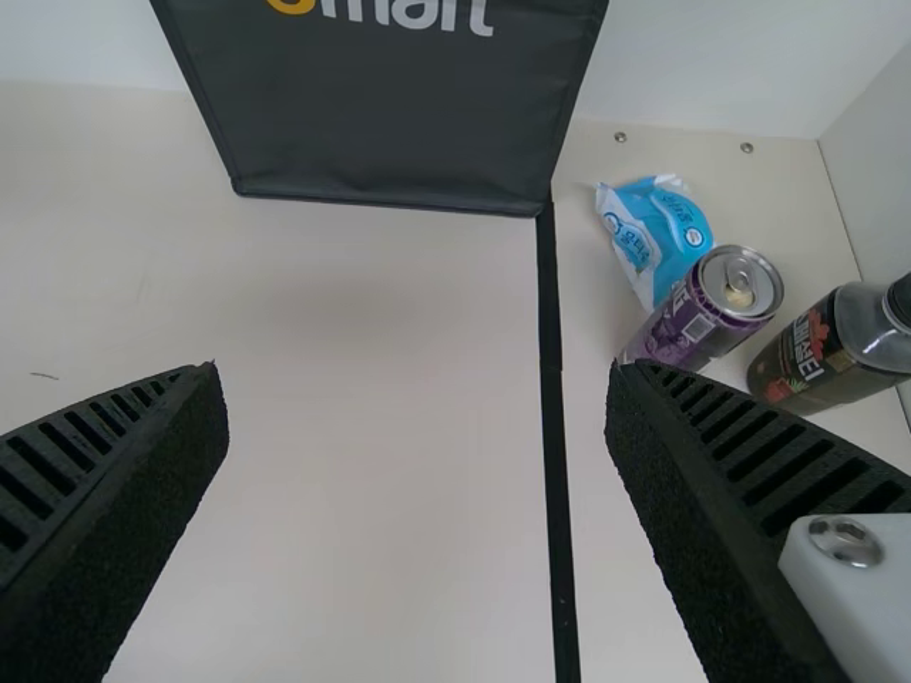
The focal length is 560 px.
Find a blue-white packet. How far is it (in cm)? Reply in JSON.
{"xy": [662, 234], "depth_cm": 46.8}
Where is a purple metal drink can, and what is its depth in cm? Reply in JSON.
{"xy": [729, 295], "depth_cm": 33.9}
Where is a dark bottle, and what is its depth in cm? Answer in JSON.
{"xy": [843, 352], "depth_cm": 36.9}
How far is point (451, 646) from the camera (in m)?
0.38
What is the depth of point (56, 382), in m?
0.44
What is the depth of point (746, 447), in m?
0.08
